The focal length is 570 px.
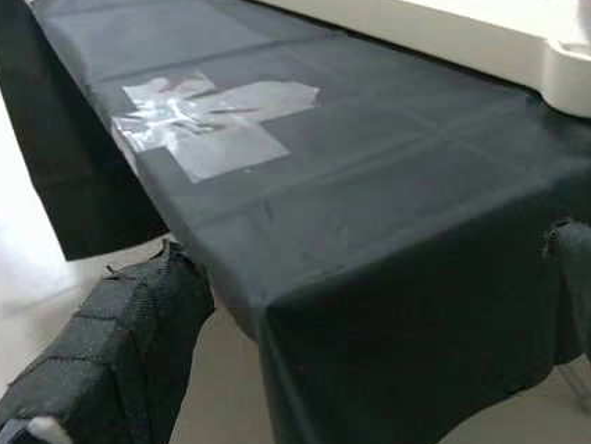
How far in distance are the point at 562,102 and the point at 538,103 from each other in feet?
0.061

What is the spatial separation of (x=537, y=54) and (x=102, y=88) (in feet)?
0.971

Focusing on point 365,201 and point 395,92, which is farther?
point 395,92

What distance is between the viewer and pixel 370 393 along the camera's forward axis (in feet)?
0.788

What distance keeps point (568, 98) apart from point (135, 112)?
268 mm

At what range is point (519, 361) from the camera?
0.926ft

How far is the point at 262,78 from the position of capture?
1.320 feet

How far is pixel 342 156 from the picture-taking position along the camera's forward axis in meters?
0.300

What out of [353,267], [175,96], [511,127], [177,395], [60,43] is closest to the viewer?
[177,395]

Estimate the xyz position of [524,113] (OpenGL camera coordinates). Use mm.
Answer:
(141, 66, -328)

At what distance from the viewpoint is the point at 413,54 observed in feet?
1.401

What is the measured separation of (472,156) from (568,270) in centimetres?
20.4

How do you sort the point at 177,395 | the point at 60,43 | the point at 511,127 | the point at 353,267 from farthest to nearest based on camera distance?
the point at 60,43
the point at 511,127
the point at 353,267
the point at 177,395

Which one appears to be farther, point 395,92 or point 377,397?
point 395,92

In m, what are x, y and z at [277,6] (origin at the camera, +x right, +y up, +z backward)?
(-0.017, 0.219, -0.564)

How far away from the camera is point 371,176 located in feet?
0.924

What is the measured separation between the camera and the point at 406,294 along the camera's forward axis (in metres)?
0.238

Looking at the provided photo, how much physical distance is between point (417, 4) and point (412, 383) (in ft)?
0.951

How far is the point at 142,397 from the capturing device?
0.265ft

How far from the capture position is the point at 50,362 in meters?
0.074

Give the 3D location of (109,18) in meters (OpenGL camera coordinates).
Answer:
(-0.179, 0.197, -0.556)

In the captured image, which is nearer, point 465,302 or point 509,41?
point 465,302

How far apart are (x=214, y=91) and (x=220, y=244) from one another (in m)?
0.174
